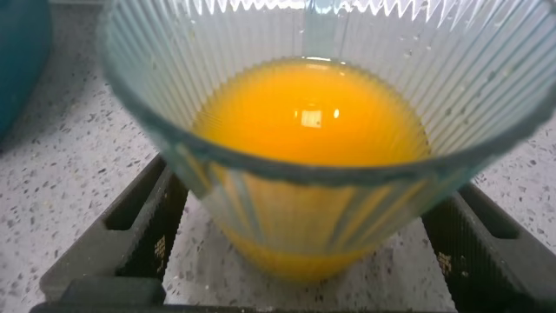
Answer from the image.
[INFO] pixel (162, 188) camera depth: 9 cm
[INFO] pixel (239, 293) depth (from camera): 12 cm
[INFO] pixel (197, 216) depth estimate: 14 cm
